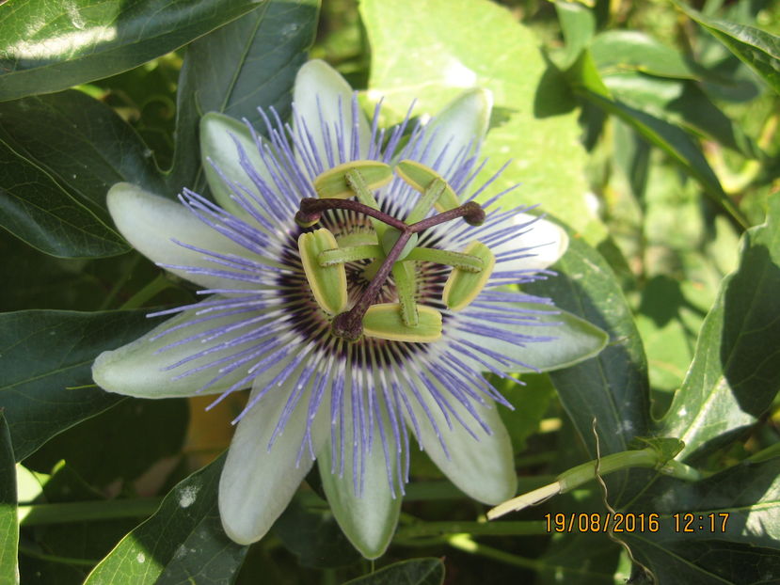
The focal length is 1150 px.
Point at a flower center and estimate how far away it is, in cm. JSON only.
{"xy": [388, 251], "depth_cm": 20.0}
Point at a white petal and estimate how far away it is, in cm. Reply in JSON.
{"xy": [151, 365], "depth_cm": 19.1}
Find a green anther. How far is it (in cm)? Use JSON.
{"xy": [323, 276], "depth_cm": 19.1}
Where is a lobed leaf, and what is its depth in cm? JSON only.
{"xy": [609, 369], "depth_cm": 22.1}
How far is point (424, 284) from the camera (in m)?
0.23
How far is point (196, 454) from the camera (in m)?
0.27
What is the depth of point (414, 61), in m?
0.26
